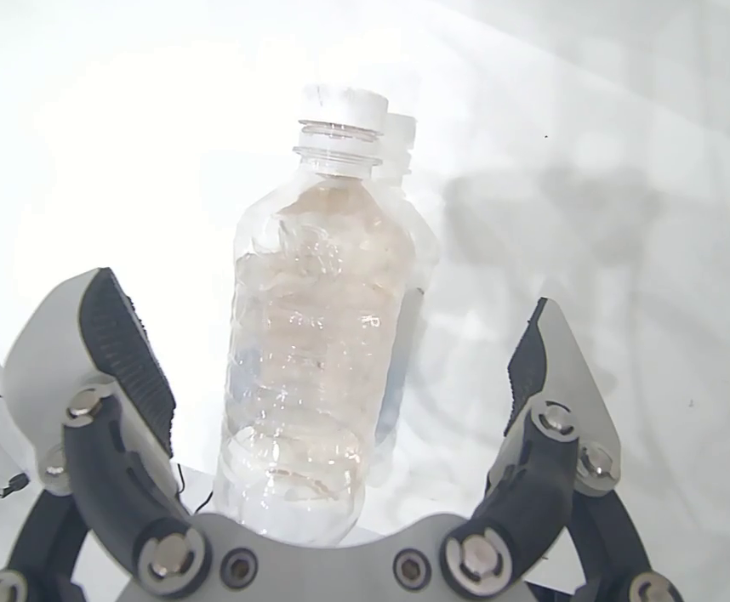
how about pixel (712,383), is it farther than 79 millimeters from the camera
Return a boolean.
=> true
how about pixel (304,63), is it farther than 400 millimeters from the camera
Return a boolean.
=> false
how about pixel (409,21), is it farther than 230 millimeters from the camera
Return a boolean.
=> false
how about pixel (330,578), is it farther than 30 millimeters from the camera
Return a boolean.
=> true
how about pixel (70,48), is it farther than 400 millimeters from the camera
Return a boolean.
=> false
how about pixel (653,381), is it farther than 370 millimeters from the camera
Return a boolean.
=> false
